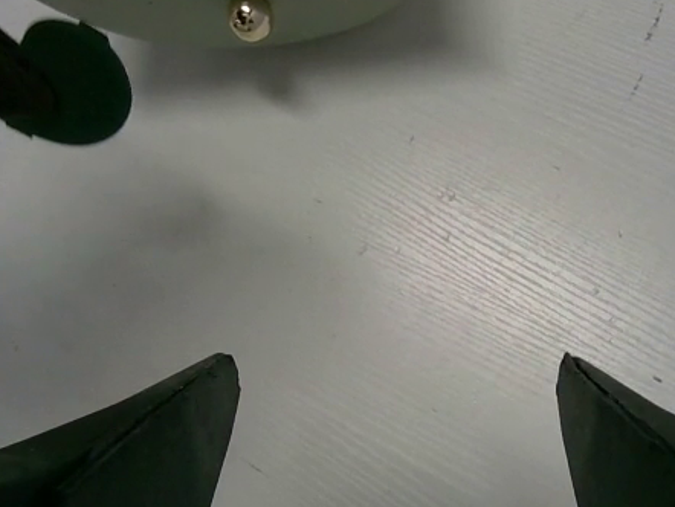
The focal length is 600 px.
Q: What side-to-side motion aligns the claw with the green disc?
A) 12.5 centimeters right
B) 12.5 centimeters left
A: B
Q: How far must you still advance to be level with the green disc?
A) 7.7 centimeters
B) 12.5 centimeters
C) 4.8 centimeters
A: B
